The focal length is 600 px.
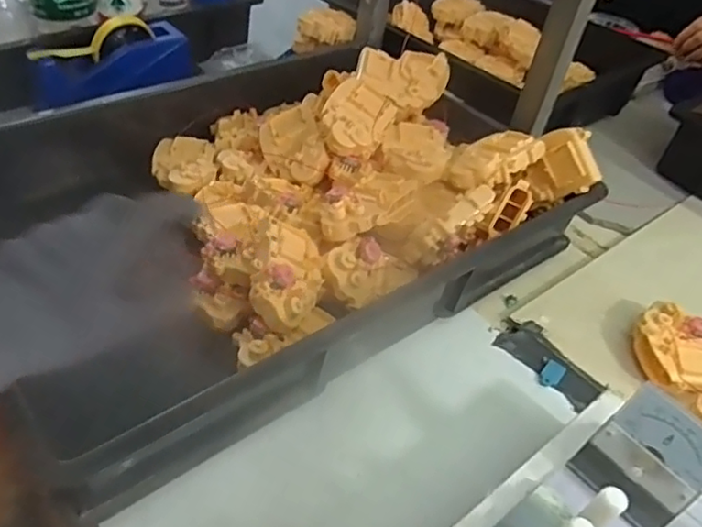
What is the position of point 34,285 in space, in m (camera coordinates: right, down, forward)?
(-0.168, 0.012, 0.307)

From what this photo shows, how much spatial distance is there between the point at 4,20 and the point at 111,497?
2.116ft

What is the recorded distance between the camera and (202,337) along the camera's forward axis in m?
0.53

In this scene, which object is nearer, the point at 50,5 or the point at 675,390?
the point at 675,390

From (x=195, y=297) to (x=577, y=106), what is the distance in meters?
0.56

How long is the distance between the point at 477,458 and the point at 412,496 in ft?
0.20

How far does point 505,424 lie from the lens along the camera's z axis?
0.52 metres

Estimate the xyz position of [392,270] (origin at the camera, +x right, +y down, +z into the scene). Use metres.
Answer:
(0.039, 0.007, 0.584)

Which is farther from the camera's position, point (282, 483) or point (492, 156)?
point (492, 156)

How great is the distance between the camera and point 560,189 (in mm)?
650

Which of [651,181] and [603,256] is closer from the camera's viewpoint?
[603,256]

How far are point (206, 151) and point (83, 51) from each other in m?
0.21

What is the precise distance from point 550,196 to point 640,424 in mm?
314

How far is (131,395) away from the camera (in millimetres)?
513

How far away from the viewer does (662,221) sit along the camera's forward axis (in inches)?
30.79

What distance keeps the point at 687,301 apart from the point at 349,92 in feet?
1.41

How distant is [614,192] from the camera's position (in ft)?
2.72

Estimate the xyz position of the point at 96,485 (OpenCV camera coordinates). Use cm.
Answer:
(-17.7, 15.5, 40.3)

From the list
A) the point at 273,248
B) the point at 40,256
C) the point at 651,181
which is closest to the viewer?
the point at 40,256

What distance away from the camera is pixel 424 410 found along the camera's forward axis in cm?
52.2

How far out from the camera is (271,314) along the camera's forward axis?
50.1 cm

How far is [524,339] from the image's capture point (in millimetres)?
614

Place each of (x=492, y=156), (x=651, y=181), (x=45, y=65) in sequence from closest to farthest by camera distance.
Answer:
(x=492, y=156), (x=45, y=65), (x=651, y=181)
